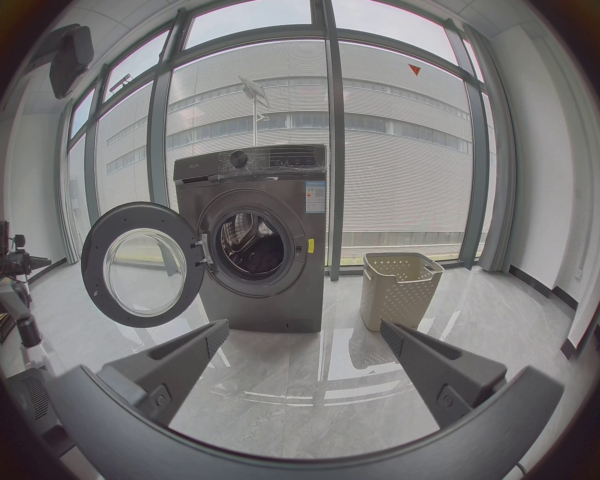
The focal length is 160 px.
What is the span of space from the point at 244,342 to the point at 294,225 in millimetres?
610

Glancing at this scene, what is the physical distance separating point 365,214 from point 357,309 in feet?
2.206

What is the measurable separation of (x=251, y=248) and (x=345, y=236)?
30.25 inches

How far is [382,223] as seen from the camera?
1.174 metres

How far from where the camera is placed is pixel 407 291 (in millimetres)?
622

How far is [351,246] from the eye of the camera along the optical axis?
1.248 meters

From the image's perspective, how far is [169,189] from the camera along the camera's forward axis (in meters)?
1.154

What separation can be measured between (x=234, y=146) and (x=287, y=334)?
1284 millimetres

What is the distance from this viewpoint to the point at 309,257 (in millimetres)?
602

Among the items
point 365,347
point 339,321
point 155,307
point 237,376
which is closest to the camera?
point 155,307

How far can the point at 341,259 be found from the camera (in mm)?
1288

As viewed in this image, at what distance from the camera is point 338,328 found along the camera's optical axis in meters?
0.764

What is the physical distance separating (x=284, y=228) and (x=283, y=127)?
2.870ft

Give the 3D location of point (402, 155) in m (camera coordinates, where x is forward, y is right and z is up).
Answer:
(0.995, 0.756, 0.620)

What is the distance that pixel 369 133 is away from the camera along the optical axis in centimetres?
95.0

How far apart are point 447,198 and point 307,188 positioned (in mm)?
1406

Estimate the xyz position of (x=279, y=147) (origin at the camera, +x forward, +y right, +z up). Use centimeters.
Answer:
(48.7, -6.9, 30.3)

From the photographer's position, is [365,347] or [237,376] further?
[365,347]

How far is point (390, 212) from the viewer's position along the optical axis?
3.749 ft

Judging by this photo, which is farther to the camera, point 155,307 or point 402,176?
point 402,176

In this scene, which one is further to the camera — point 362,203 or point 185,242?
point 362,203

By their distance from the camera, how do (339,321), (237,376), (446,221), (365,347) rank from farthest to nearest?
(446,221)
(339,321)
(365,347)
(237,376)

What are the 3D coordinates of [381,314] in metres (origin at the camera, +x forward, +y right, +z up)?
(0.676, 0.380, -0.350)
